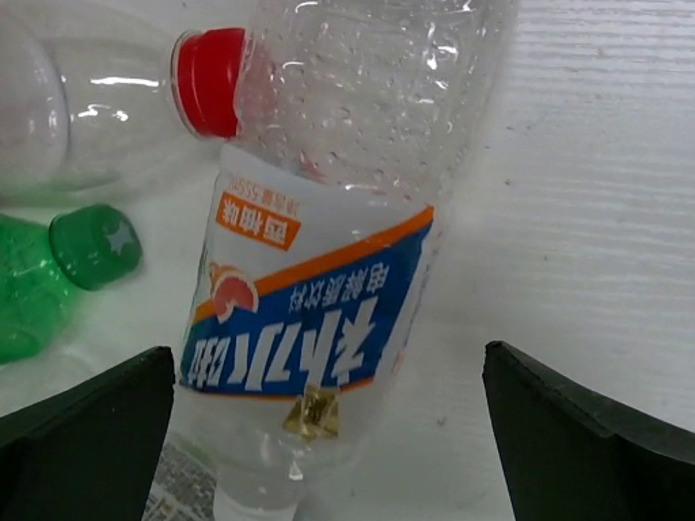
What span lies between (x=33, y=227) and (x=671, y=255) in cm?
22.8

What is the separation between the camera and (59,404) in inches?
3.91

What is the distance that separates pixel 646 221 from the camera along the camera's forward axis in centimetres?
16.7

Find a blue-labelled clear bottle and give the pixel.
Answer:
[311,296]

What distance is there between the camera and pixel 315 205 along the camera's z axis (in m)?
0.130

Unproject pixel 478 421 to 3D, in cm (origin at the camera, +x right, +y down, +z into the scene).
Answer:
(4.8, 5.9, 19.4)

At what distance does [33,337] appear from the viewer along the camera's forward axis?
0.692ft

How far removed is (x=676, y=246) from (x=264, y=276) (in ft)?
0.419

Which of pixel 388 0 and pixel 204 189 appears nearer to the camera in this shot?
pixel 388 0

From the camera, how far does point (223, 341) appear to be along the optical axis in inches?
5.61

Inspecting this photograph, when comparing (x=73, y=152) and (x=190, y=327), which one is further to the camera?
(x=73, y=152)

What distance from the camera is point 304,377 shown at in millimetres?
139

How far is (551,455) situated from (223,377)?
85mm

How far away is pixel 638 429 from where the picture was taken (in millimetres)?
83

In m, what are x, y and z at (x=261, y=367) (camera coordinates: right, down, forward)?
(-0.023, 0.028, 0.140)

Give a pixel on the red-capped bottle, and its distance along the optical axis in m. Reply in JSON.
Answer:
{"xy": [45, 106], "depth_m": 0.171}

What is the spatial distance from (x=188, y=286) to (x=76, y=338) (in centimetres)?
6.5

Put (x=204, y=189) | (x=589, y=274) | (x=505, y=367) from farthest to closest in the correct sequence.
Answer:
(x=204, y=189)
(x=589, y=274)
(x=505, y=367)

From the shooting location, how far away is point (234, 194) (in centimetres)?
13.6
